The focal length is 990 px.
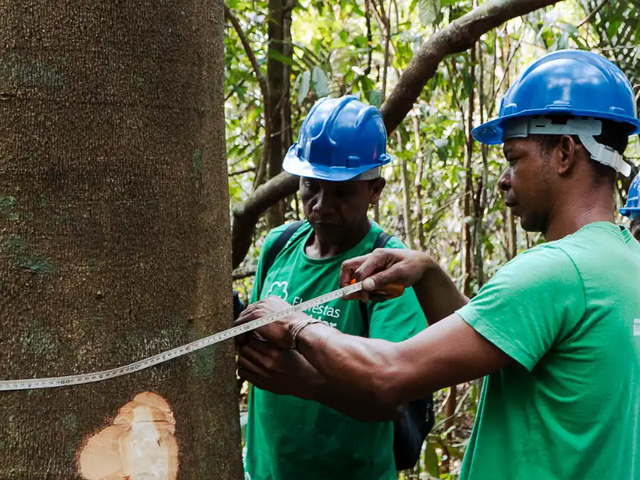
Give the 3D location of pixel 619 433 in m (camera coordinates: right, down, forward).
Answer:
(0.52, 0.34, 1.68)

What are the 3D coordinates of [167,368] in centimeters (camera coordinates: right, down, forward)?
(-22, 19, 145)

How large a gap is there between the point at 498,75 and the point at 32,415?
5.89 metres

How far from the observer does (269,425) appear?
247 cm

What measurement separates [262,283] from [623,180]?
88.5 inches

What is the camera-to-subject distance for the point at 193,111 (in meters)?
1.52

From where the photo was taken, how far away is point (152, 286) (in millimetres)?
1440

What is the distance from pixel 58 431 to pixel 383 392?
1.81 ft

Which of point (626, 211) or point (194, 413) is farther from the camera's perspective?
point (626, 211)

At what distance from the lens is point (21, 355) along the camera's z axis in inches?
53.0

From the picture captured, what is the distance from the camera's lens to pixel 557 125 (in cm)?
184

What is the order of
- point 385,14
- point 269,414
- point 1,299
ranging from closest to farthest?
point 1,299 < point 269,414 < point 385,14

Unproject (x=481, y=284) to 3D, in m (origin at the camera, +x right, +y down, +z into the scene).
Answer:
(0.82, 0.23, 5.02)

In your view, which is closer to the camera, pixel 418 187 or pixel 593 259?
pixel 593 259

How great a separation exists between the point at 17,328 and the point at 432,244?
5.70m

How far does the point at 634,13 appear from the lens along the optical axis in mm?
5126

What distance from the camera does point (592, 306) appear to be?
1.66m

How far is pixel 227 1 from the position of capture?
4758 mm

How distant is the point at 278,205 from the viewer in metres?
4.45

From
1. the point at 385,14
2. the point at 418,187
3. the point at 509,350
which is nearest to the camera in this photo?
the point at 509,350

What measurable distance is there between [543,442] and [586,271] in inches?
12.0

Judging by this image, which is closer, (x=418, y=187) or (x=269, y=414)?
(x=269, y=414)

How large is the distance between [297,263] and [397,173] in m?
4.18
